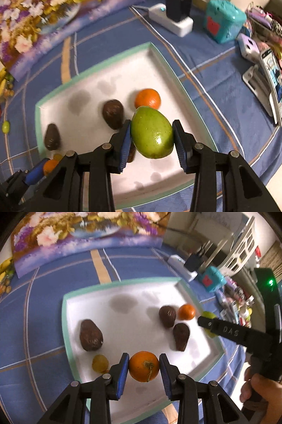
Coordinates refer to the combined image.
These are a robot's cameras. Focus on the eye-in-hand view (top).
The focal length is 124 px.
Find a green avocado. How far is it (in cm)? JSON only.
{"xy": [151, 132], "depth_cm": 9.9}
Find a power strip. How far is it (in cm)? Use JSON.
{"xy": [171, 20], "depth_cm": 24.5}
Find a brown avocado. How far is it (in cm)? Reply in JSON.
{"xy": [113, 114], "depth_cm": 17.1}
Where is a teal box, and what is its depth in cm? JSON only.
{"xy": [223, 20], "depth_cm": 18.8}
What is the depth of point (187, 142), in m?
0.082
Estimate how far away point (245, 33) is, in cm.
23.9
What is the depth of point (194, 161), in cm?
6.7
